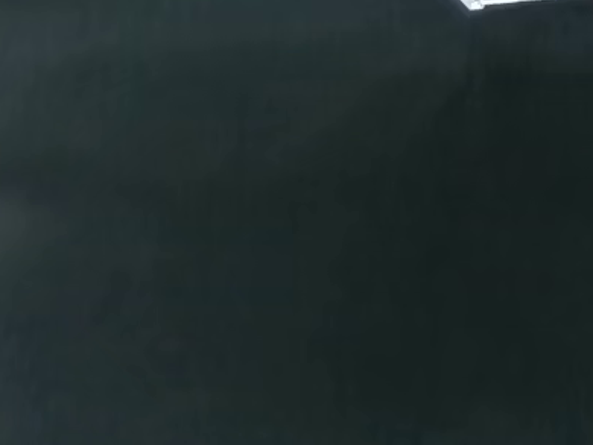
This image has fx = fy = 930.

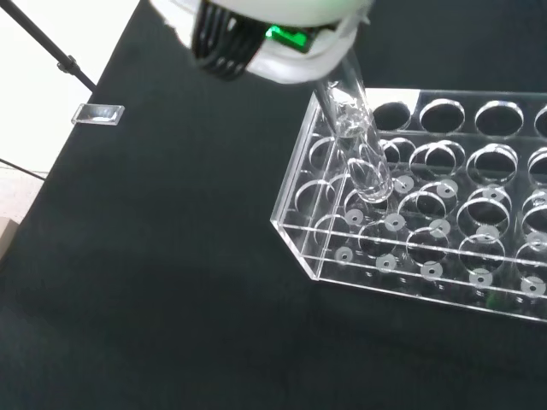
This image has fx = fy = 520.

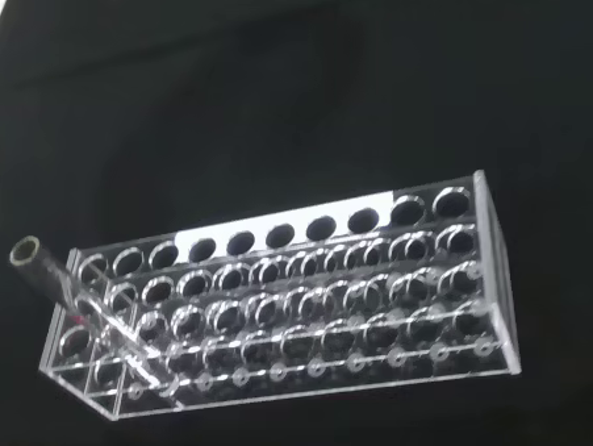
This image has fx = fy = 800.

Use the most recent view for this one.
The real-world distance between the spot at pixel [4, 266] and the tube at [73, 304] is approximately 0.226 metres.
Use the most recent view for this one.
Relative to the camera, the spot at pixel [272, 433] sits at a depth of 0.446 metres.
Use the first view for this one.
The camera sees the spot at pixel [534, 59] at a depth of 0.255 metres.
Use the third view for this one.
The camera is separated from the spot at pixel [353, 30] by 0.627 metres.
